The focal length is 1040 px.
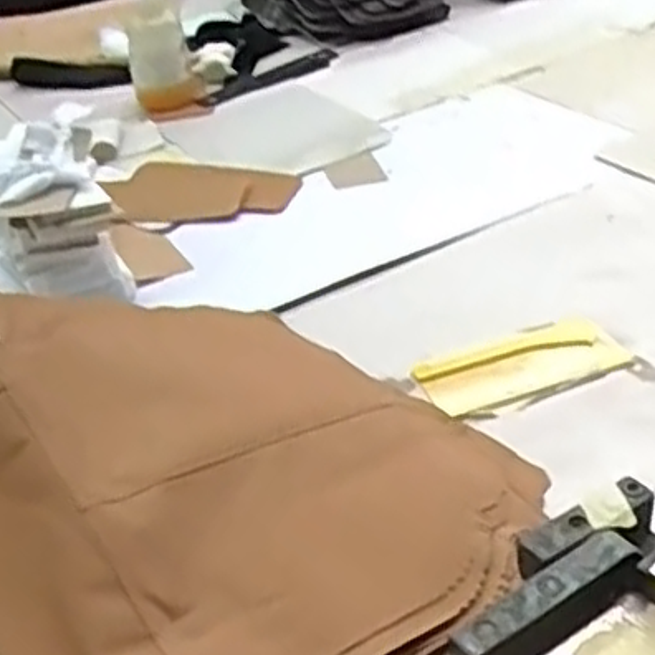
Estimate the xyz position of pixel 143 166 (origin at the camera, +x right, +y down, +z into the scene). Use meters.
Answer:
(-0.178, -0.156, 1.022)

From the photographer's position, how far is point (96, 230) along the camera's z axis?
81.2cm

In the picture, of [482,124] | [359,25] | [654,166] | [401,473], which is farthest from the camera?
[359,25]

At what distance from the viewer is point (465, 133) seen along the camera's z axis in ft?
3.422

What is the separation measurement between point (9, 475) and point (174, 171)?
51.6 centimetres

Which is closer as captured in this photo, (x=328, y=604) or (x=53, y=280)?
(x=328, y=604)

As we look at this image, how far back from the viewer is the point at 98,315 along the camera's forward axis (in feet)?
2.223

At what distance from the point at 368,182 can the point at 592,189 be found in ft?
0.682

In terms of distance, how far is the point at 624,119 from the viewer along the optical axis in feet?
3.368

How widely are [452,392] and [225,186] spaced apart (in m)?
0.360

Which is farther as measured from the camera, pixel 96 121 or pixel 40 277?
pixel 96 121

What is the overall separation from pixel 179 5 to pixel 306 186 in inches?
19.47

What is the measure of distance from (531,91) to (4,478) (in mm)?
761

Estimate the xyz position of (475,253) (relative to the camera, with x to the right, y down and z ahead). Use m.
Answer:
(0.119, -0.059, 0.833)

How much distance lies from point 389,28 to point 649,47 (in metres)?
0.306

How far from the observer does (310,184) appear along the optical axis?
3.220 ft

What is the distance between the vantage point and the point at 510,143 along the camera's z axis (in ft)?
3.343

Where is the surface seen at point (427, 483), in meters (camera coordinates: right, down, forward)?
(0.056, 0.087, 0.579)

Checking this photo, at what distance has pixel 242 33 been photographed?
4.108 ft

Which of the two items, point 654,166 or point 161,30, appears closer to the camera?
point 654,166

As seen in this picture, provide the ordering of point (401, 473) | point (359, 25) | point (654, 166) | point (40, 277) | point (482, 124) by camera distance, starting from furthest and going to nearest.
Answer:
1. point (359, 25)
2. point (482, 124)
3. point (654, 166)
4. point (40, 277)
5. point (401, 473)

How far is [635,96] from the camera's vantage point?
3.505 ft

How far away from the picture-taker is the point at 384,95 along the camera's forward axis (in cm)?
113.6
